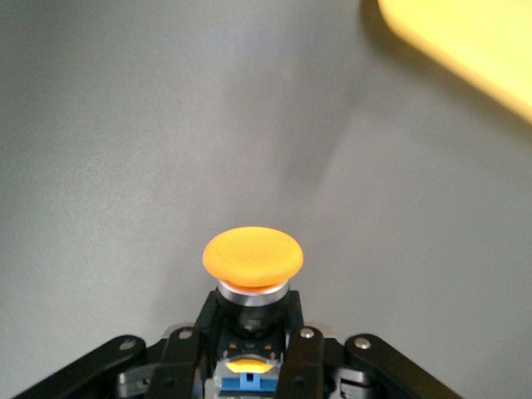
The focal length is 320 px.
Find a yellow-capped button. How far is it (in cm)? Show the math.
Position in the image: (253, 257)
Endpoints: (203, 257), (302, 257)
Size in pixels = 302 - 203 = 99 px
Actual size ~ 4.2 cm
Distance = focal length * actual size / size in pixels = 320 * 4.2 / 99 = 13.6 cm
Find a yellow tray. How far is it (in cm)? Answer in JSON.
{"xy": [479, 37], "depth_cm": 22.7}
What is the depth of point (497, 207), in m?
0.316
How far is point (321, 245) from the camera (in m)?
0.298
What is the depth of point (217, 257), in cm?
13.4
